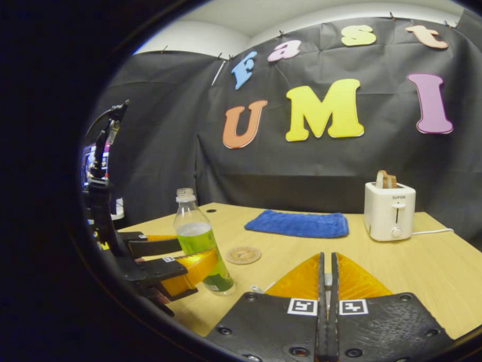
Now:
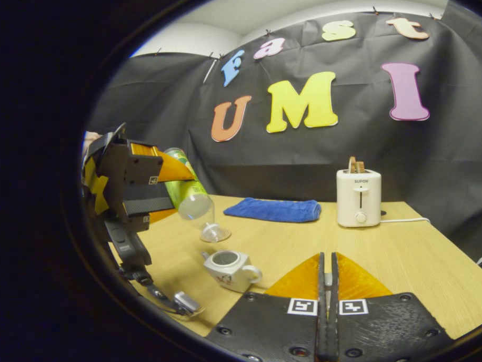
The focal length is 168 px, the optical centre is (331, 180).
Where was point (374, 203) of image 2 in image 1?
[408, 218]
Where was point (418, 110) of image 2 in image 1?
[443, 123]
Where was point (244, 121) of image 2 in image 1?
[260, 127]
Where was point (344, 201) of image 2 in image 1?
[378, 216]
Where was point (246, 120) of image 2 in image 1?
[262, 127]
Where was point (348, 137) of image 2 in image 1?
[374, 149]
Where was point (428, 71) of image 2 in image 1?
[451, 83]
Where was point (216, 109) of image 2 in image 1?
[228, 113]
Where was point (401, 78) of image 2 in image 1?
[427, 89]
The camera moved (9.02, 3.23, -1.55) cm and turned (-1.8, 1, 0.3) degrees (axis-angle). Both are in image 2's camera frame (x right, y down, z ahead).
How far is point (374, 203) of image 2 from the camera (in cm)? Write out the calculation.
Match in image 1: (408, 218)
Lens distortion: too large to triangulate
Depth by eye ~ 43.8 cm
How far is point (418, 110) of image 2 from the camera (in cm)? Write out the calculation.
Match in image 1: (443, 123)
Lens distortion: too large to triangulate
Depth by eye ~ 51.9 cm
